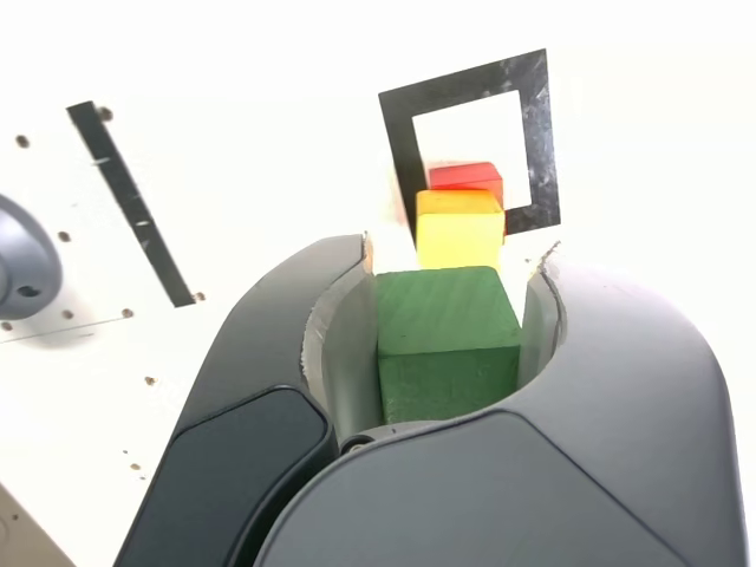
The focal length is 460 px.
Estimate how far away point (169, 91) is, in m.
0.28
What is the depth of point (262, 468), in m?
0.06
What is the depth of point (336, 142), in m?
0.28
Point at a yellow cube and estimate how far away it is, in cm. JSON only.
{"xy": [461, 223], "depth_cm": 22.3}
